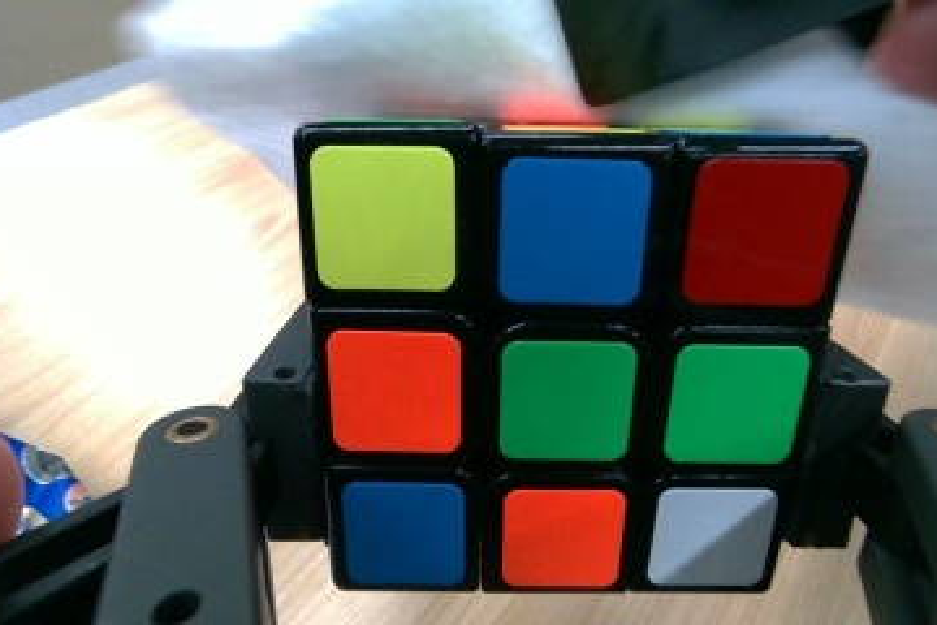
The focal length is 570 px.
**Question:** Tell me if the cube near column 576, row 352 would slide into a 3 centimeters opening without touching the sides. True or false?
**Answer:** False.

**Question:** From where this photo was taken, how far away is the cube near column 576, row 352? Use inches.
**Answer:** 2.7

